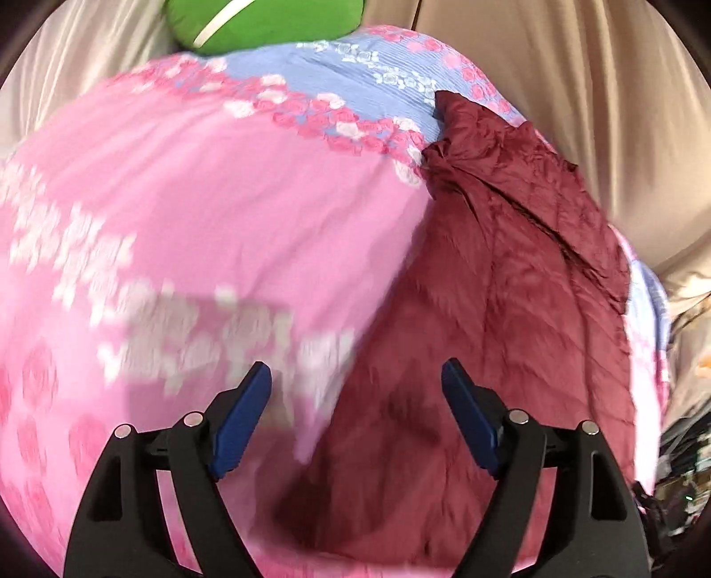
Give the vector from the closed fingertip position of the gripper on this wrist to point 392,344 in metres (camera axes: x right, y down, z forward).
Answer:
(0.021, -0.005, 0.019)

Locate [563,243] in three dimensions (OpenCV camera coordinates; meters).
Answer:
(0.323, -0.072, 0.329)

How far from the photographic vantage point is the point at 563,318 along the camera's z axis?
0.765 feet

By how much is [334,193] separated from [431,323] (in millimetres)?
127

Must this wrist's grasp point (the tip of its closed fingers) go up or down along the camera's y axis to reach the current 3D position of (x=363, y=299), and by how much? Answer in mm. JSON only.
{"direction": "up", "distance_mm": 29}

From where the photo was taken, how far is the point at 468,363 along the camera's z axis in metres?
0.153

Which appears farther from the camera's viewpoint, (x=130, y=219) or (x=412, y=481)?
(x=130, y=219)

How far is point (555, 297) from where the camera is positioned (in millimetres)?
243

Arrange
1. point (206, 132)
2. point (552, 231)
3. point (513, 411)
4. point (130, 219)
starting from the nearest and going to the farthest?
point (513, 411) → point (130, 219) → point (206, 132) → point (552, 231)

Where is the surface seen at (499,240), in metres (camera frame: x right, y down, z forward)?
(0.142, -0.049, 0.240)

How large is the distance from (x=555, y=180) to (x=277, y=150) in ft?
1.606

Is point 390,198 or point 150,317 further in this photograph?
point 390,198

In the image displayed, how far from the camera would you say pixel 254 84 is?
270 mm

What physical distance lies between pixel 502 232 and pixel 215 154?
11.17 inches

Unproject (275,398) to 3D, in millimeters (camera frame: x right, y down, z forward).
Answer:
(-39, 54, 125)

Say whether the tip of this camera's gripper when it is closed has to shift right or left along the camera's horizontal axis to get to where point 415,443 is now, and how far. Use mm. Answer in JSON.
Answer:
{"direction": "right", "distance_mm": 31}

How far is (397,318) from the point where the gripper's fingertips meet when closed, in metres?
0.043

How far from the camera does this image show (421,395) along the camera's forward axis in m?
0.134

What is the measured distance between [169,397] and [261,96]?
0.327 m

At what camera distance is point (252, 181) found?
0.618 ft

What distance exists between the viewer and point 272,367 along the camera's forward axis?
13.2 cm

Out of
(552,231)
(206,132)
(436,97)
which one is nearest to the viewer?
(206,132)

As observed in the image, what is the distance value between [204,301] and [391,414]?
116 mm

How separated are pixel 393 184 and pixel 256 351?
194 millimetres

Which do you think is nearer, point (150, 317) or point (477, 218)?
point (150, 317)

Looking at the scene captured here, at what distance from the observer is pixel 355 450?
0.375 feet

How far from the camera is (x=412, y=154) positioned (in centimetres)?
29.1
